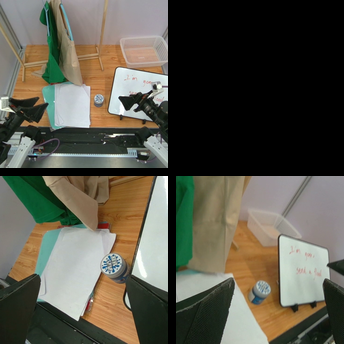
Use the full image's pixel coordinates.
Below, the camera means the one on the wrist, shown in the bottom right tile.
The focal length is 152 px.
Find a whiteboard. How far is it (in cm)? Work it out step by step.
Pixel: (303, 270)
Edges: (303, 241), (305, 304)
Span in the image = sqrt((305 - 303)^2 + (304 - 241)^2) = 63 px
Real span ≈ 29.8 cm
Distance from the camera = focal length * real span / span in the image = 152 * 29.8 / 63 = 71.9 cm
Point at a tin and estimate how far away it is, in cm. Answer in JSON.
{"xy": [260, 292], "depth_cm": 53.5}
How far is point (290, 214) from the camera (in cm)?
112.9
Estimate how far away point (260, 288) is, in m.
0.545
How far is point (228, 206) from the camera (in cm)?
40.1
